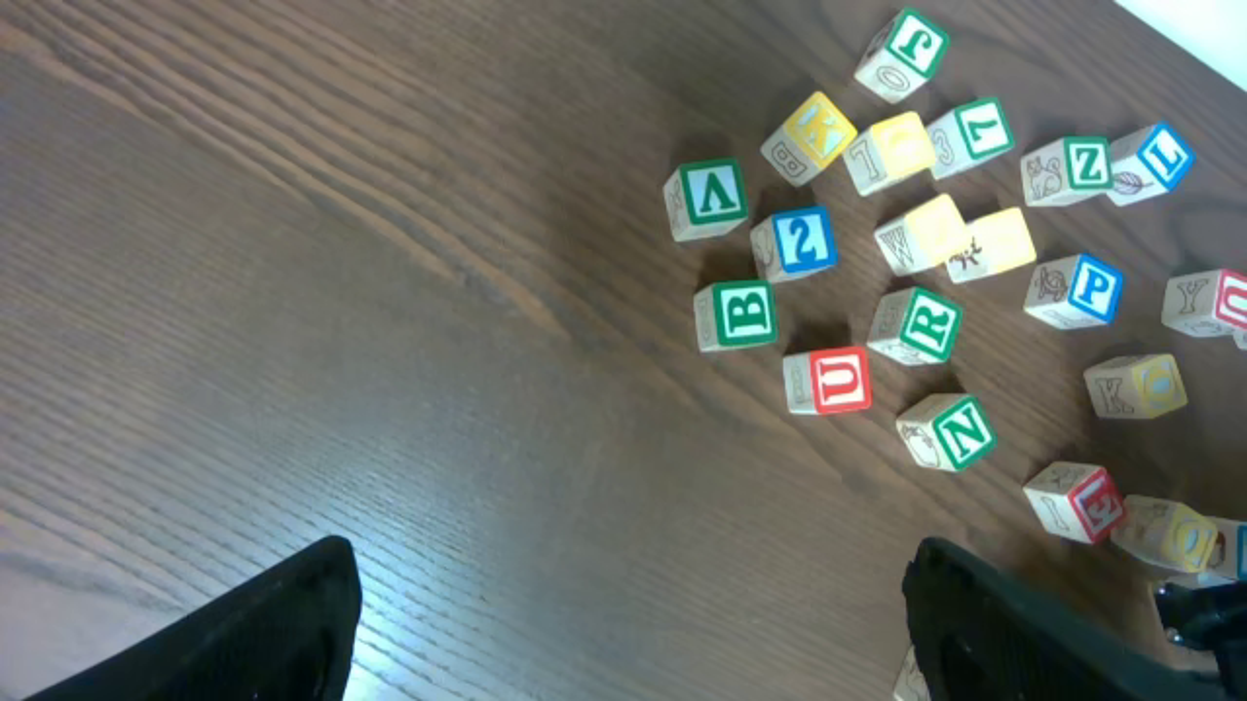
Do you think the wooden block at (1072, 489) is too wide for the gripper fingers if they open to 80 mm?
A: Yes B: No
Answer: B
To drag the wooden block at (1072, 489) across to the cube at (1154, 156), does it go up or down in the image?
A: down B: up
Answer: B
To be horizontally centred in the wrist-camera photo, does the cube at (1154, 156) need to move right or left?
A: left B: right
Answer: A
